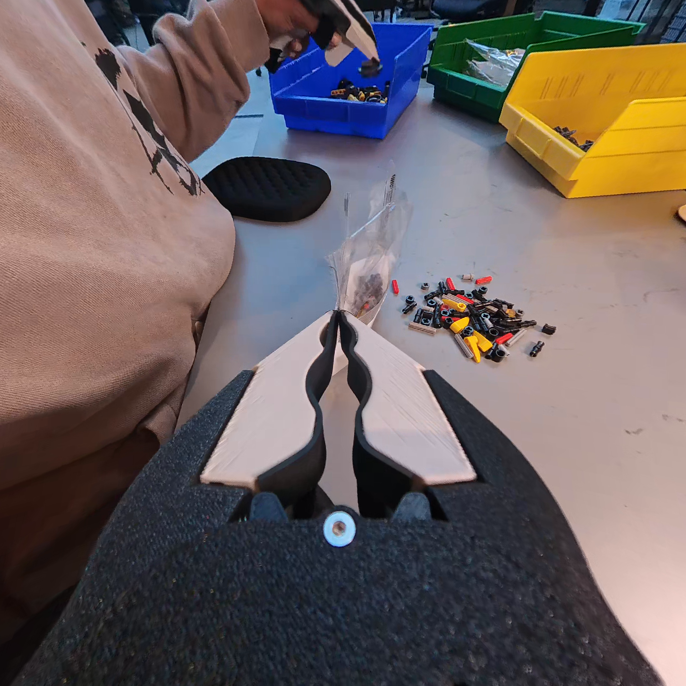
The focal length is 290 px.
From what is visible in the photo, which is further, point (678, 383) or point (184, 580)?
point (678, 383)

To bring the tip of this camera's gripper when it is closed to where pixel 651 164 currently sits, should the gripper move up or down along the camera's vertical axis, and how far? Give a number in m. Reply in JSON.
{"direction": "up", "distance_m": 0.192}

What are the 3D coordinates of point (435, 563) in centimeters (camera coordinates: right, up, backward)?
(1.5, -3.6, -4.7)

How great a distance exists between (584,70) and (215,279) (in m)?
0.59

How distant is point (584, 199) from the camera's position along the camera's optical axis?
1.193ft

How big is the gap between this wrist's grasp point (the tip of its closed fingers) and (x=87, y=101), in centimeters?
23.0

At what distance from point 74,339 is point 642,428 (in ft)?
1.14

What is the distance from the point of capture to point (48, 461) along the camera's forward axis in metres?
0.16

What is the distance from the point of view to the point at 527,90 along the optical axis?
42.4 centimetres

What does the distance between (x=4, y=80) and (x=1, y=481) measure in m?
0.20

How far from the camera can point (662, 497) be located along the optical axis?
170mm

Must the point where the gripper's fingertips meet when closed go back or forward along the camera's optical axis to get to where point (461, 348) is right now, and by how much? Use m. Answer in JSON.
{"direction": "forward", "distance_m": 0.085}

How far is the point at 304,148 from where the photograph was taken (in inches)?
18.93

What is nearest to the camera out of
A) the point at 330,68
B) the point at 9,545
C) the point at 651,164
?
the point at 9,545

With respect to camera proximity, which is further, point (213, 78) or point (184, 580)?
point (213, 78)

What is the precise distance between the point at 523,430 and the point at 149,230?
30.5 cm

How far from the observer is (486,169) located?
420mm

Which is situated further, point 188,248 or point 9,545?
point 188,248

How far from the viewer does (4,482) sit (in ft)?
0.48

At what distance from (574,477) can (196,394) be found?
262 mm

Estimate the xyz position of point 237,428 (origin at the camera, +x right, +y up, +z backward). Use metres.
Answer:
(-0.027, -0.022, -0.075)

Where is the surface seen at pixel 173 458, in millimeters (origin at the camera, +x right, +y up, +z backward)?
(-40, -27, -68)

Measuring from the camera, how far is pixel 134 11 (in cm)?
321.9

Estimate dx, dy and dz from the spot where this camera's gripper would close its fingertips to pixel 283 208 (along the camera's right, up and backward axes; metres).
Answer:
(-0.071, 0.146, -0.191)

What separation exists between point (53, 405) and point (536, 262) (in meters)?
0.39

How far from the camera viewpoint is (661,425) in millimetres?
195

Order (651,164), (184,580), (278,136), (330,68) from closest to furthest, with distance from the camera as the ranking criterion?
1. (184,580)
2. (651,164)
3. (278,136)
4. (330,68)
